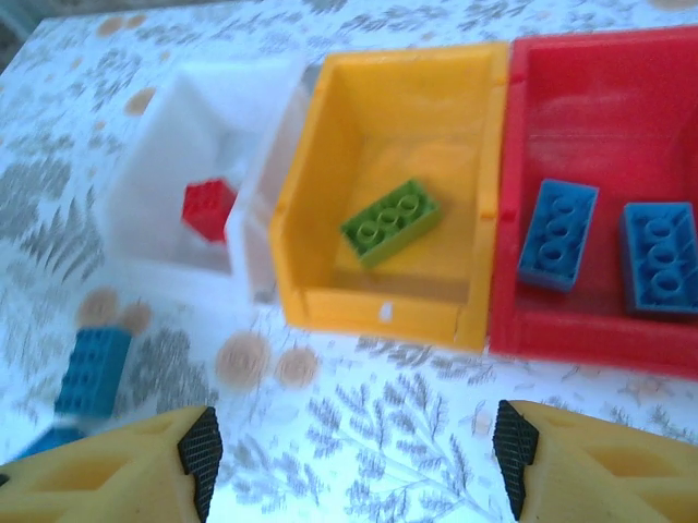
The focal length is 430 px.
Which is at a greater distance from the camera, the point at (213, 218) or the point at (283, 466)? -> the point at (213, 218)
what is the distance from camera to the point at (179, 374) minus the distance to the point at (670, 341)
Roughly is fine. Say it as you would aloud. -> one hundred nine millimetres
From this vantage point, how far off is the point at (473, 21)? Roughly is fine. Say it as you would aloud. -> three hundred seventy-eight millimetres
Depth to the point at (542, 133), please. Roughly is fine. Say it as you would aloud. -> two hundred ninety-eight millimetres
